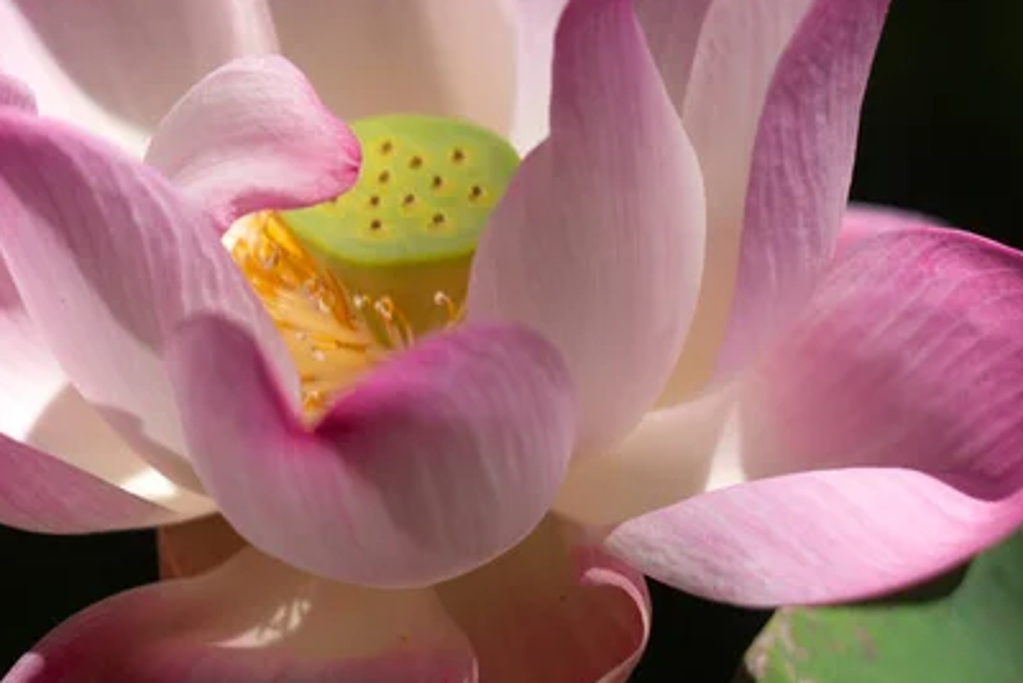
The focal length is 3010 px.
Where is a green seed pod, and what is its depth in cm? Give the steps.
Position in the image: (410, 213)
Opposite edges: (354, 290), (474, 126)
Span in the image = √((474 − 354)² + (290 − 126)²) = 203 px
True span ≈ 2.8 cm
Distance from the camera = focal length × true span / span in the image = 3010 × 2.8 / 203 = 41.5 cm
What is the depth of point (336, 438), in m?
0.34
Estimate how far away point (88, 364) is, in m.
0.37
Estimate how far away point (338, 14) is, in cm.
44.2
